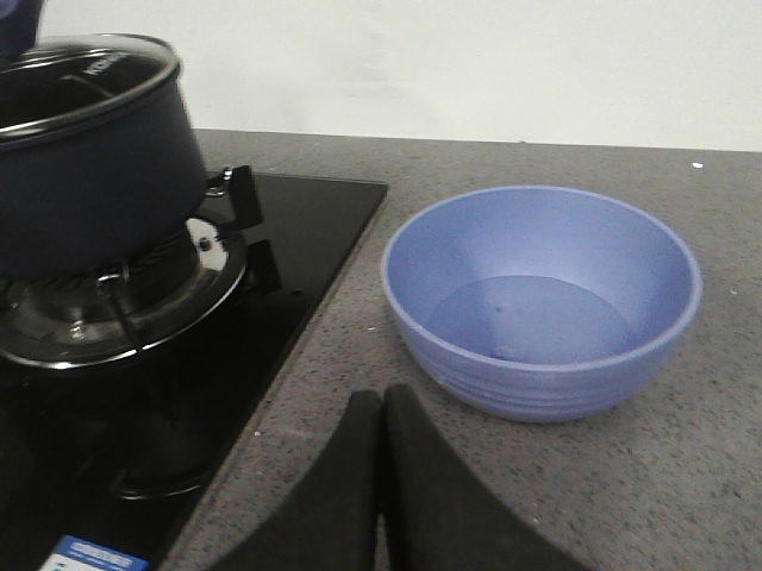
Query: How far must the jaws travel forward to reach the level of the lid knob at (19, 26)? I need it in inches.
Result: The lid knob at (19, 26) is 10.3 inches ahead.
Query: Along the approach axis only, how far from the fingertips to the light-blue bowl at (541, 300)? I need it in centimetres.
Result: Approx. 22.7 centimetres.
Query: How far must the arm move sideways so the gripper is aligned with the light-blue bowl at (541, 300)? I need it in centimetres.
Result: That's 9.7 centimetres right.
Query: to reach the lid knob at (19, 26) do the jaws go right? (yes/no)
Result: no
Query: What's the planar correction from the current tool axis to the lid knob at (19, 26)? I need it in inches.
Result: It's 8.0 inches left and 3.3 inches up in the gripper's frame.
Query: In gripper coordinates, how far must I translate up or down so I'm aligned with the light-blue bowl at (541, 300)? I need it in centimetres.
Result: Go 6.9 centimetres down.
